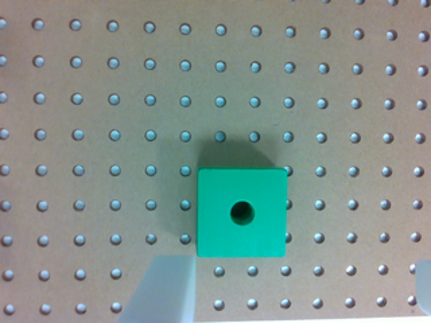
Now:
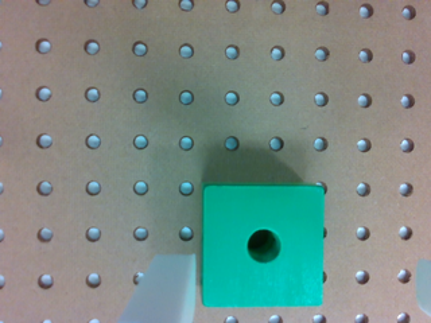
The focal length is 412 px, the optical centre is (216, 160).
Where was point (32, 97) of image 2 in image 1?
[68, 101]
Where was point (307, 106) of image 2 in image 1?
[278, 108]
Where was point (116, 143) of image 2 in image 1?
[132, 136]
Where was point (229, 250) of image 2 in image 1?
[217, 216]
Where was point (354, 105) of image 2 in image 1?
[315, 107]
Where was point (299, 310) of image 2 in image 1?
[271, 262]
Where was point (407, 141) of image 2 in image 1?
[355, 135]
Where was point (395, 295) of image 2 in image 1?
[344, 252]
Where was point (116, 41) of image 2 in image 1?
[131, 58]
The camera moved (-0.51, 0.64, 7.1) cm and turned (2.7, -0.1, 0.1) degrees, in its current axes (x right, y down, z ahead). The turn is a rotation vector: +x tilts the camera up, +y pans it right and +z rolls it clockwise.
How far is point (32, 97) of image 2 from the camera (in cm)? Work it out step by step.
Same point in image 1: (68, 101)
Lens distortion: small
Corrected for the turn = (68, 101) rotated by (-2.7, 0.1, -0.1) degrees = (70, 121)
Shift in x = 70 - 32 = 38 px
Pixels from centre = 70 - 216 = -146 px
Depth = (focal length · move right - pixels from centre · move ahead) / shift = (412 · (-0.51) - (-146) · 7.1) / 38 = (-210.12 - (-1036.6)) / 38 = 826.48 / 38 = 21.7 cm
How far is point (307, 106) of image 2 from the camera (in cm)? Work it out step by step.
Same point in image 1: (278, 108)
Lens distortion: small
Corrected for the turn = (278, 108) rotated by (-2.7, 0.1, -0.1) degrees = (278, 128)
Shift in x = 278 - 307 = -29 px
Pixels from centre = 278 - 216 = 62 px
Depth = (focal length · move right - pixels from centre · move ahead) / shift = (412 · (-0.51) - 62 · 7.1) / (-29) = (-210.12 - 440.2) / (-29) = -650.32 / (-29) = 22.4 cm
